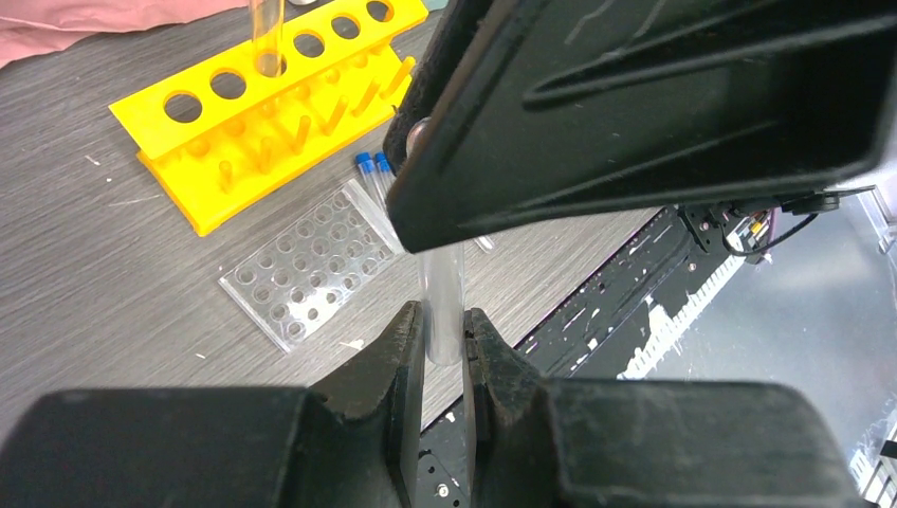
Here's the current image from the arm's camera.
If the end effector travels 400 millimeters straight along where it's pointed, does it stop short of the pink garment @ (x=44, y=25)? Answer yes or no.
No.

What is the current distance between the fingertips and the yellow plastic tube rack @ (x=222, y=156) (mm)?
293 millimeters.

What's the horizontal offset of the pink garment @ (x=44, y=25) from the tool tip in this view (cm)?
Left: 27.8 centimeters.

